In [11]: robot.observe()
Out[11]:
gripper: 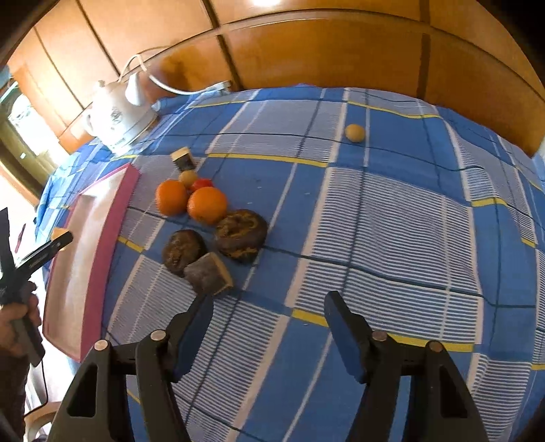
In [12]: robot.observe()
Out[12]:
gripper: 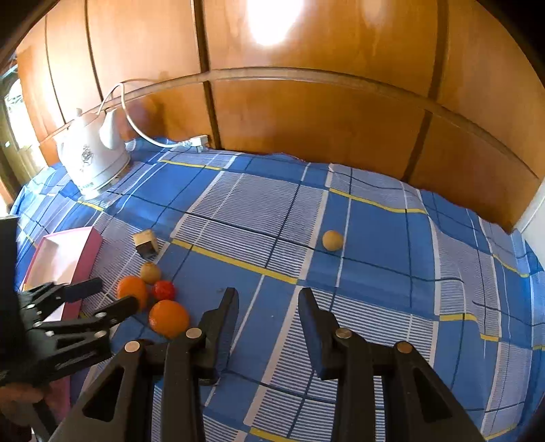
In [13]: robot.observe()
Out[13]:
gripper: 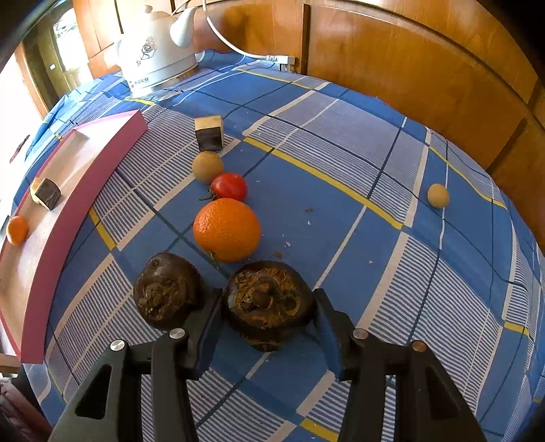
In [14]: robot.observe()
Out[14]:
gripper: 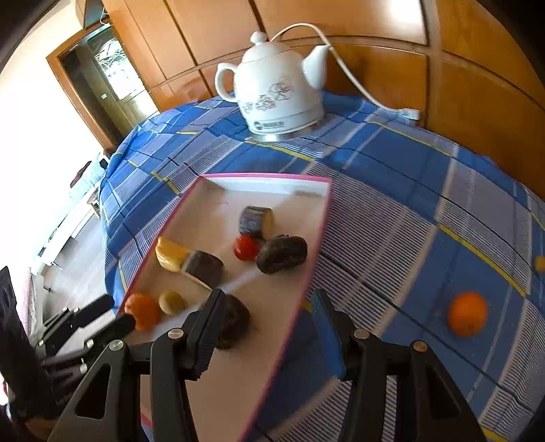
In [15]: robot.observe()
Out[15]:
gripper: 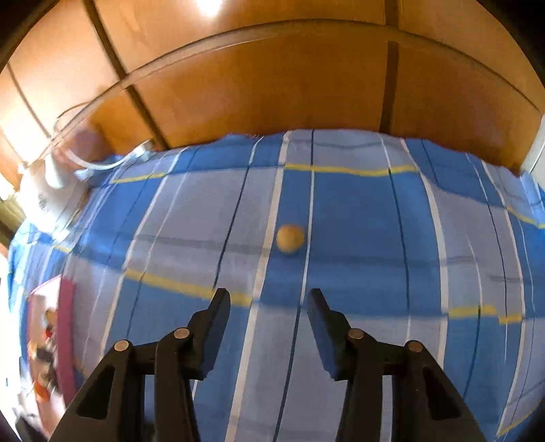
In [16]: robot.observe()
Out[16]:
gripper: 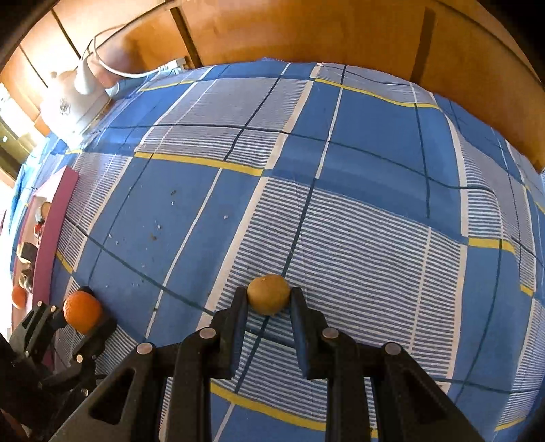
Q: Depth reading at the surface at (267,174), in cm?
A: Around 16 centimeters.
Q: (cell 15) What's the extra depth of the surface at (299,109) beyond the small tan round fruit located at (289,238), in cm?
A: Around 8 centimeters.
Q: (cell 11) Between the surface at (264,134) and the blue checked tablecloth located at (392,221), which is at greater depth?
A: The surface at (264,134).
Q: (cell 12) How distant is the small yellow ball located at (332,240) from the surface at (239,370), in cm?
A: Around 17 centimeters.
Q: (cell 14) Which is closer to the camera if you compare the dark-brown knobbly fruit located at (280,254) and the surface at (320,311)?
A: The surface at (320,311).
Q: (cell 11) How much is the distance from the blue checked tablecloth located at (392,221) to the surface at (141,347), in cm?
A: Around 20 centimeters.
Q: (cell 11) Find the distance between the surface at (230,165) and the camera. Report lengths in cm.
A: Around 25 centimeters.
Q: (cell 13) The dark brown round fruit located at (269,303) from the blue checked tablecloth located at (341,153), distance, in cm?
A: Around 15 centimeters.
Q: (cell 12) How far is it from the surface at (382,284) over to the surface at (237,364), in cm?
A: Around 17 centimeters.
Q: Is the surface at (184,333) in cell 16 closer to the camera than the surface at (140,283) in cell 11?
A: Yes.
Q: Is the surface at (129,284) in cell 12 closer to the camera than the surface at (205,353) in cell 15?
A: No.
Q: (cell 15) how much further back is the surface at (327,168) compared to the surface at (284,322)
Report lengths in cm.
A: Around 7 centimeters.
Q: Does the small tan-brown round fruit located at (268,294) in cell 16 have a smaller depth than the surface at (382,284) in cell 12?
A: Yes.
